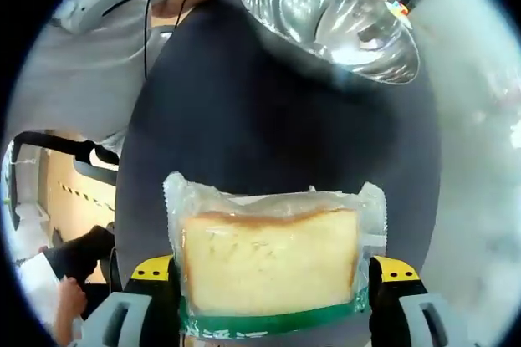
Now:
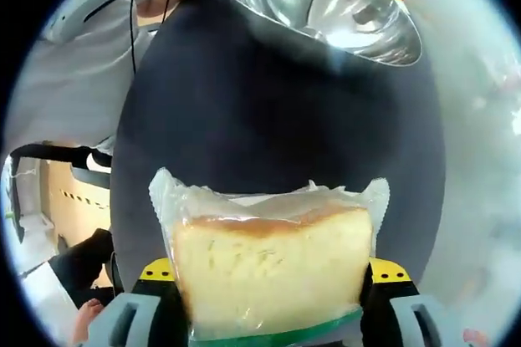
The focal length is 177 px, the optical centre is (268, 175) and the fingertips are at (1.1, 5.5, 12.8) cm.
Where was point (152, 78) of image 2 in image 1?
[165, 79]
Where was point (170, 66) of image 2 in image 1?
[183, 69]
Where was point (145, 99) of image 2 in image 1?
[158, 100]
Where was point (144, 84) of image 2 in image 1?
[156, 84]
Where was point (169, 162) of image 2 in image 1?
[178, 162]
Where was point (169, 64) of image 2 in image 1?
[182, 68]
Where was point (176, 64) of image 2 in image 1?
[188, 68]
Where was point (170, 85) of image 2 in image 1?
[182, 88]
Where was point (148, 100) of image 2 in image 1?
[160, 101]
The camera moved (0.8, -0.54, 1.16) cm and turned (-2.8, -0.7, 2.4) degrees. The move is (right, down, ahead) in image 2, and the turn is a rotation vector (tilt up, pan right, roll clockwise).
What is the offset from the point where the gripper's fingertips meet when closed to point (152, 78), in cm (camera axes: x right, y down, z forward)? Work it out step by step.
Match in image 1: (165, 79)
Lens distortion: too large to triangulate
Estimated depth: about 17.7 cm
Right of the camera: about -16.0 cm
Down from the camera: about -13.5 cm
From the fingertips = (right, down, depth) - fingertips = (-16.0, -13.5, 17.7) - (1.1, 5.5, 12.8) = (-17.1, -19.0, 4.9) cm
Between the fingers? no
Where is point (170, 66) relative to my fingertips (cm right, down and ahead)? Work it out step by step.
Match in image 1: (183, 69)
Lens distortion: too large to triangulate
Estimated depth: about 17.9 cm
Right of the camera: about -13.4 cm
Down from the camera: about -14.9 cm
From the fingertips = (right, down, depth) - fingertips = (-13.4, -14.9, 17.9) - (1.1, 5.5, 12.8) = (-14.5, -20.4, 5.1) cm
Between the fingers? no
